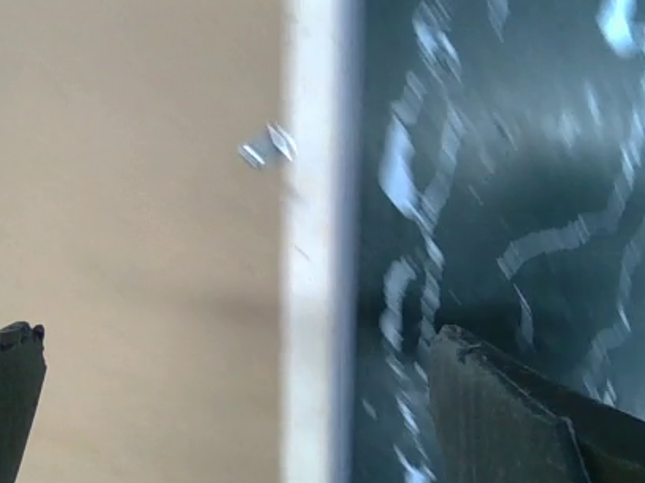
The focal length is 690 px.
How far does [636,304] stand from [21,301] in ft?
0.698

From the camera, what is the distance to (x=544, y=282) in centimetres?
20.3

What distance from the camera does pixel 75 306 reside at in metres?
0.251

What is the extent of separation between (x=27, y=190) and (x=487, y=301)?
17.0 cm

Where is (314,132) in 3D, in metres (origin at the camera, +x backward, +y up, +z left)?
(-0.215, 0.034, 0.003)

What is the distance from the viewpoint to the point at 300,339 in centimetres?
22.5

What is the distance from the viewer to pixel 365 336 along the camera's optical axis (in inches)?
8.66

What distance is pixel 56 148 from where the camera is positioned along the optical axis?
0.246 metres

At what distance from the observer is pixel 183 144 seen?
232 millimetres

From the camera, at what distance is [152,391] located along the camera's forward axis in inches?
9.62

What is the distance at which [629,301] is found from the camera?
7.74 inches

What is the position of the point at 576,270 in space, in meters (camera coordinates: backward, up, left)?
(-0.200, -0.008, -0.071)

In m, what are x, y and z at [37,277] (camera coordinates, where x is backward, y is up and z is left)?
(-0.255, -0.014, 0.109)

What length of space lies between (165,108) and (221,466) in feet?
0.414

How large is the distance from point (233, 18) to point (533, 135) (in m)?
0.100

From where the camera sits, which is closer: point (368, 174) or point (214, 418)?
point (368, 174)

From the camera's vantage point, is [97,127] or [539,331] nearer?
[539,331]

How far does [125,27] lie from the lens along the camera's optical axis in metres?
0.234

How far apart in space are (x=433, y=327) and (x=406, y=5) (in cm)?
9.6

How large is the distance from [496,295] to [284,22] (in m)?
0.106

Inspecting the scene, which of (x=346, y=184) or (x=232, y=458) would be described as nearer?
(x=346, y=184)
